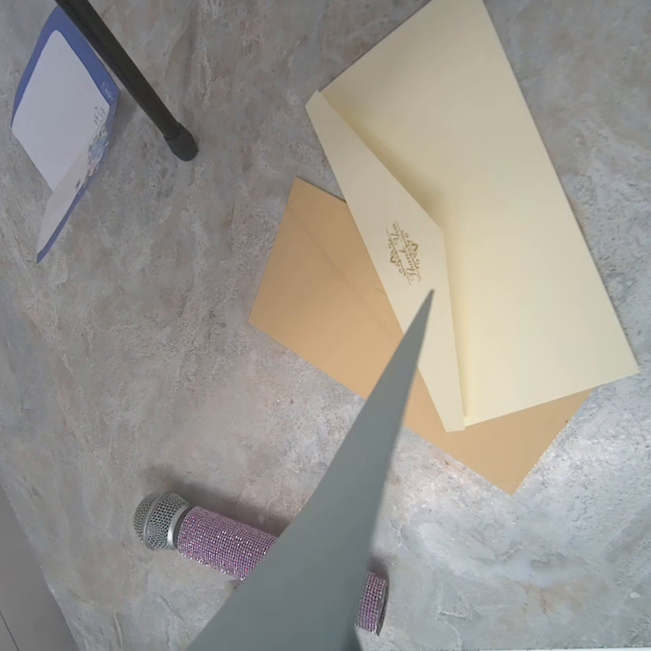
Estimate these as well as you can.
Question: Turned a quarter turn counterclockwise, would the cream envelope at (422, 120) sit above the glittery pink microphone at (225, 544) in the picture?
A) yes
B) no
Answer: A

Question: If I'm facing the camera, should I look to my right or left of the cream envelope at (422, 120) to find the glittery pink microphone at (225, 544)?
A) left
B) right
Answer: B

